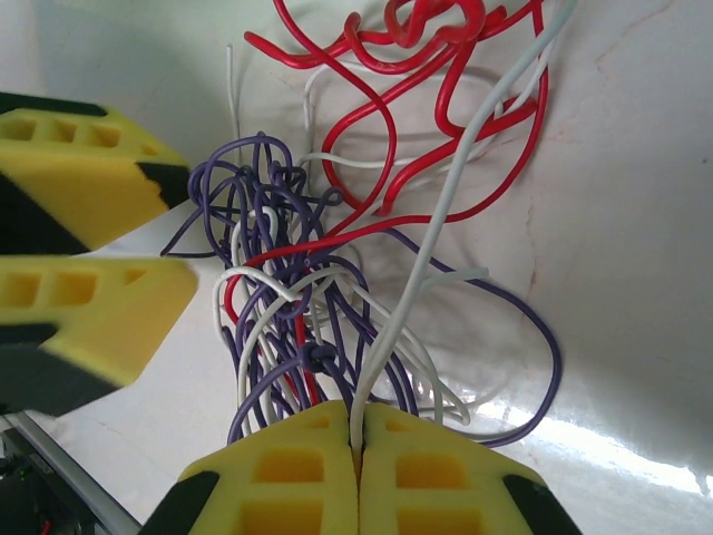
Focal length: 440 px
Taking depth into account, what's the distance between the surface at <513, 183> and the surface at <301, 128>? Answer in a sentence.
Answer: As the crow flies, the surface at <513, 183> to the surface at <301, 128> is 7.7 centimeters.
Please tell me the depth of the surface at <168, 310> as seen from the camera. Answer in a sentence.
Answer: The camera depth at the surface at <168, 310> is 12.8 centimeters.
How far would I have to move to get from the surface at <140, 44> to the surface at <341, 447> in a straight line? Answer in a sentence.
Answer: The estimated distance from the surface at <341, 447> to the surface at <140, 44> is 21.7 centimeters.
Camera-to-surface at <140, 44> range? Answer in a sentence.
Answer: The camera is separated from the surface at <140, 44> by 20.8 centimeters.
